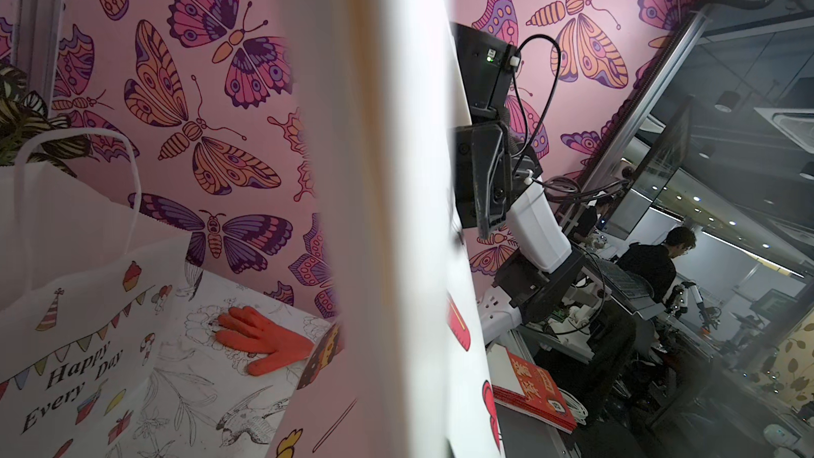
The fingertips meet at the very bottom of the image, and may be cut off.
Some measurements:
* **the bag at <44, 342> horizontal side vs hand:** left
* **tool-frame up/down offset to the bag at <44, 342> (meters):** down: 0.07
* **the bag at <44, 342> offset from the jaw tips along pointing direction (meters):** 0.13
